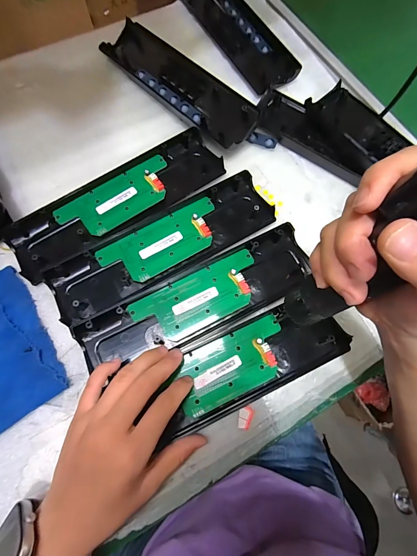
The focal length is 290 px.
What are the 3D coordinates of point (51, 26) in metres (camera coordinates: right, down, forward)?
(-0.415, -0.665, 0.779)

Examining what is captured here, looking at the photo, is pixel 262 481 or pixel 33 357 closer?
pixel 33 357

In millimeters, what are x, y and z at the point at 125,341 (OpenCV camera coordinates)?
(-83, 63, 294)

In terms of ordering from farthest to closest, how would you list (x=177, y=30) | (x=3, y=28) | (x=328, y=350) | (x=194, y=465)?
(x=3, y=28) > (x=177, y=30) > (x=328, y=350) > (x=194, y=465)

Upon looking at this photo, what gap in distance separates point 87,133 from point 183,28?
0.221m

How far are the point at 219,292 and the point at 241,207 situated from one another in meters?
0.108

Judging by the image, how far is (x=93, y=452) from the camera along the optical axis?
0.210 m

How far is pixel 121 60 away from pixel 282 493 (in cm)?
59.3

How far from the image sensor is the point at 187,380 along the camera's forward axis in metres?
0.266

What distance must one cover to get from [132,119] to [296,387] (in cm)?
37.8

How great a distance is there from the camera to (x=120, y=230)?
322 millimetres

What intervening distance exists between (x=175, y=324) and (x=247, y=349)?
0.075 m

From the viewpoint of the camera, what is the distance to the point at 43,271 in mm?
296

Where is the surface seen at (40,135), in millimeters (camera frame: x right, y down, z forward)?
(-211, -179, 369)

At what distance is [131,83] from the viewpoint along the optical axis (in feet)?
1.285

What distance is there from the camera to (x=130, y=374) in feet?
0.771

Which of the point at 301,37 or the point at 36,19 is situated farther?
the point at 36,19

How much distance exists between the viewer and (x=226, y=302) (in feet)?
0.984

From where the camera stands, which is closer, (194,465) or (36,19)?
(194,465)

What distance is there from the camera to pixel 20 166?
0.354m

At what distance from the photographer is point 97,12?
835 mm

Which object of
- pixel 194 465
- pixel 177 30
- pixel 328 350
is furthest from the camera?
pixel 177 30

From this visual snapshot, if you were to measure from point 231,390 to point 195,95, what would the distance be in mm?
354
